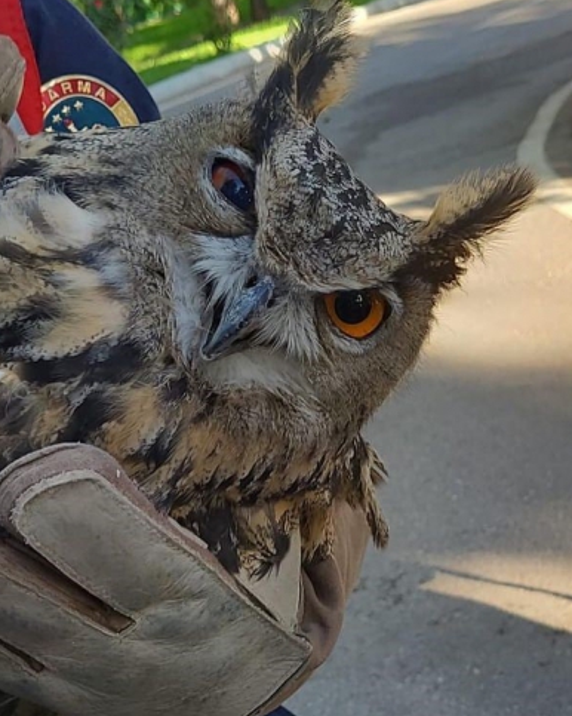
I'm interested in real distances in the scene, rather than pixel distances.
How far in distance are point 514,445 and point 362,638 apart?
3.74ft

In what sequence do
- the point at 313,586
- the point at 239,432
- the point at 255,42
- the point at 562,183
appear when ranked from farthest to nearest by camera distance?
the point at 255,42 → the point at 562,183 → the point at 313,586 → the point at 239,432

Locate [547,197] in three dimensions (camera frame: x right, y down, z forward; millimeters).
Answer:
(1485, -903, 6897)

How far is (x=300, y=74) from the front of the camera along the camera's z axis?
1434mm

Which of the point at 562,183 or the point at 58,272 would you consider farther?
the point at 562,183

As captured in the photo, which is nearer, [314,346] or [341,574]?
[314,346]

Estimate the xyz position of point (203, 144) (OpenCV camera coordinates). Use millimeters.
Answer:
(-92, -237, 1385)

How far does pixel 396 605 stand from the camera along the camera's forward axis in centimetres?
358

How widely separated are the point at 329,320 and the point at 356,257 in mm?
97

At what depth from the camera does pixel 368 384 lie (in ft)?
4.68

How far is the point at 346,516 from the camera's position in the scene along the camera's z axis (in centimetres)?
169

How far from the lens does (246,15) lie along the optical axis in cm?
2656

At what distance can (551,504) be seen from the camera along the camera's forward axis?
384 cm

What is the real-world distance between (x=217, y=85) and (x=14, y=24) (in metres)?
15.2

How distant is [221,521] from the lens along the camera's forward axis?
1.40m

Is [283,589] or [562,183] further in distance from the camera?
[562,183]

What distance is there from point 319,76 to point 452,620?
7.50 feet

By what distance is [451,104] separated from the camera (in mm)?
10263

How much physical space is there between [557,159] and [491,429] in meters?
3.63

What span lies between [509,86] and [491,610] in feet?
25.3

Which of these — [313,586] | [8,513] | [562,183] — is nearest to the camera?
[8,513]

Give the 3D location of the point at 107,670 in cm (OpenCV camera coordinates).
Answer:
(-18, 32, 123)

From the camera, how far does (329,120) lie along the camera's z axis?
35.4ft
